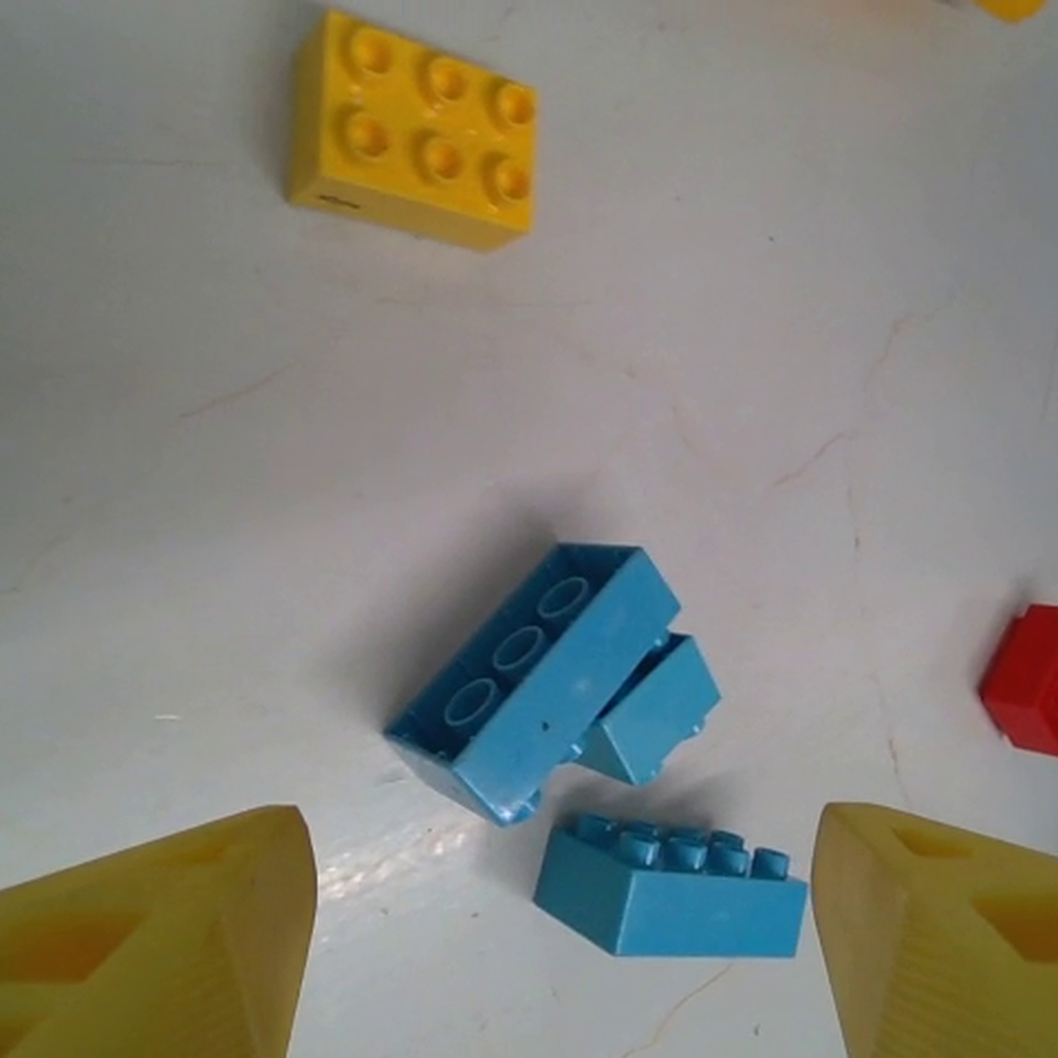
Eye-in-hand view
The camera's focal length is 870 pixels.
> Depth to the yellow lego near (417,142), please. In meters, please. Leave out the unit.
0.171
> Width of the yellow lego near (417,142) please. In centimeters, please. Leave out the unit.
3.4
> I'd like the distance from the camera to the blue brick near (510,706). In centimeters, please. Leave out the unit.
17.2
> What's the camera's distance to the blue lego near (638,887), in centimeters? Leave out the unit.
19.2
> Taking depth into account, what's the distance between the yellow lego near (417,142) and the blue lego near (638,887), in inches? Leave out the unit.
6.5
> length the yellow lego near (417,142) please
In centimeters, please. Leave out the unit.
5.0
